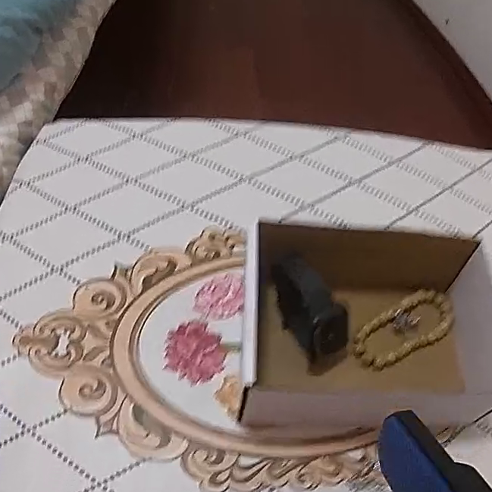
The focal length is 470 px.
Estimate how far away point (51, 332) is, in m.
0.340
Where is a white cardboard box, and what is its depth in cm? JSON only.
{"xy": [469, 373], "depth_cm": 29.2}
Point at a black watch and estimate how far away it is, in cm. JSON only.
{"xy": [318, 322], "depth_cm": 28.5}
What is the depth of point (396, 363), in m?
0.313
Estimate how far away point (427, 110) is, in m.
1.222
